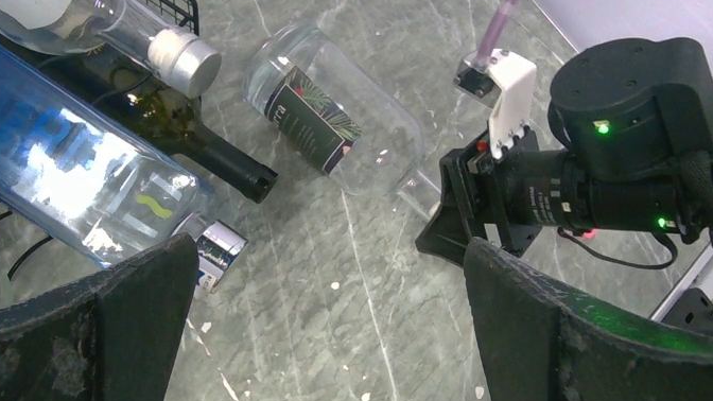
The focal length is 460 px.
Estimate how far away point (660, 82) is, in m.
0.22
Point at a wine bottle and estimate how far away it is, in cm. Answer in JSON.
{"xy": [100, 75], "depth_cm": 33.8}
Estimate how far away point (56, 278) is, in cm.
34.4
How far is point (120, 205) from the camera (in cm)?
21.5
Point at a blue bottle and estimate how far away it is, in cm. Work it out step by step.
Pixel: (109, 196)
Opposite edges: (11, 205), (79, 102)
Span in pixels = √((79 - 11)² + (205 - 102)²) = 123 px
True span ≈ 5.7 cm
Distance = focal length × true span / span in pixels = 460 × 5.7 / 123 = 21.3 cm
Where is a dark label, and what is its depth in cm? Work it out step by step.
Pixel: (316, 125)
Opposite edges: (276, 89), (345, 153)
Span in pixels = √((345 - 276)² + (153 - 89)²) = 94 px
True span ≈ 7.8 cm
Distance = focal length × true span / span in pixels = 460 × 7.8 / 94 = 38.2 cm
